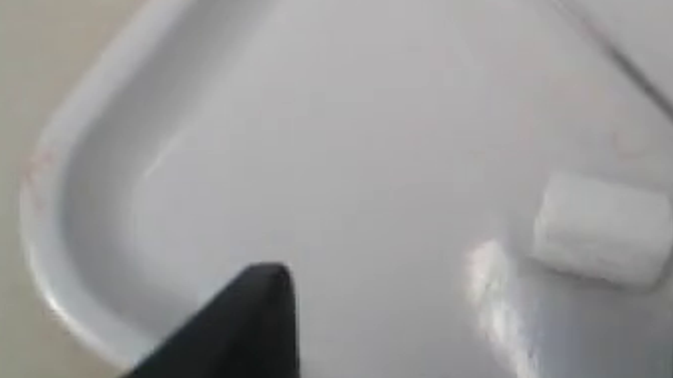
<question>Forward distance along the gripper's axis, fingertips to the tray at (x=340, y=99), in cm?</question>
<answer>~9.0 centimeters</answer>
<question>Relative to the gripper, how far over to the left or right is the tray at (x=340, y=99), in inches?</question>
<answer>left 1.2 inches</answer>
